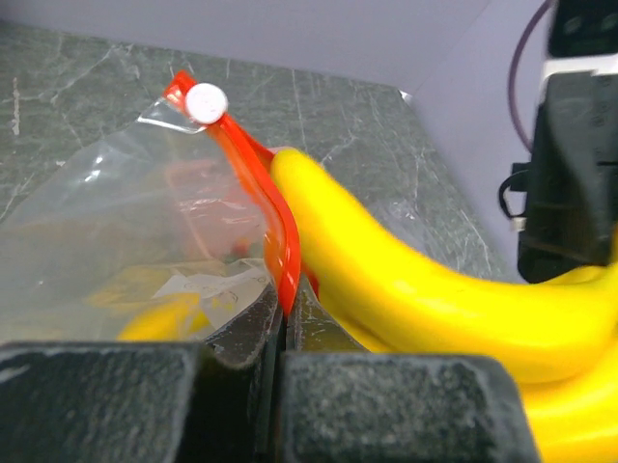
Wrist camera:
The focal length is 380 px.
- Compare the depth of the spot at pixel (555, 322) and the spot at pixel (225, 341); which is closer to the camera?
- The spot at pixel (225, 341) sits closer.
- Checking: how far is the spot at pixel (358, 213) from my camera right now?
- I'd say 16 cm.
- The spot at pixel (358, 213) is how far from the spot at pixel (559, 176)?
- It's about 12 cm.
- Which is closer to where the photo was taken from, the spot at pixel (559, 176) or the spot at pixel (474, 427)?
- Pretty sure it's the spot at pixel (474, 427).
- distance camera the spot at pixel (455, 435)
- Looks like 3 cm.
